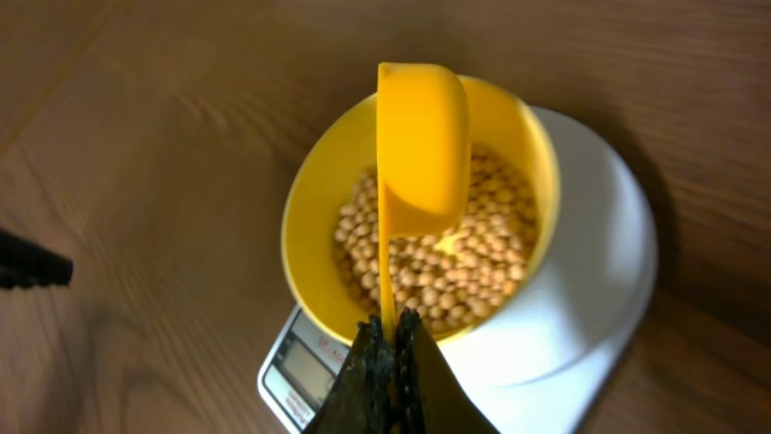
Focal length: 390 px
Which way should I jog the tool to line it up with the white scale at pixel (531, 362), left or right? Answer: right
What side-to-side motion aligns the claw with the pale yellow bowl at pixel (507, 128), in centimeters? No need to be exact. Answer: right 5cm
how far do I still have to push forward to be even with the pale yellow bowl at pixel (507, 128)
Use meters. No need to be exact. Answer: around 0.09m
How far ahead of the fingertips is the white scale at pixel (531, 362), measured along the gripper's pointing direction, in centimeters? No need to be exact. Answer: around 5cm
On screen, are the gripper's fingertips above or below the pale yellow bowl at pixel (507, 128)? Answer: below
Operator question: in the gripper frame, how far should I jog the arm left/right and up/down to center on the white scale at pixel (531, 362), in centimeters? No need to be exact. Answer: right 6cm, down 5cm
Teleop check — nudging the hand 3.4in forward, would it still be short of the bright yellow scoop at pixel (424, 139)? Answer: no
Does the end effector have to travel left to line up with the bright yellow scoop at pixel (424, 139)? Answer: no
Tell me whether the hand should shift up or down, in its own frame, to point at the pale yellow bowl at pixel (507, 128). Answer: up
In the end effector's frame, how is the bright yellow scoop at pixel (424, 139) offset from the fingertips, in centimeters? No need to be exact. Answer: right 1cm, up 4cm, forward 5cm
